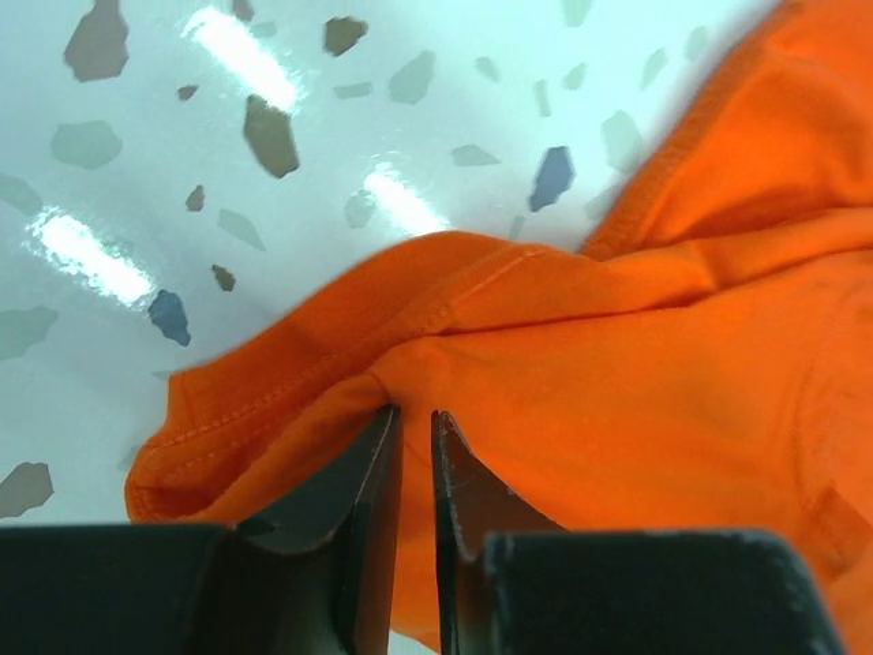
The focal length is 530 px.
Left or right of the claw is the orange cloth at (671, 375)?
Right
Quick one: depth of the orange cloth? Spell it out.
Seven inches
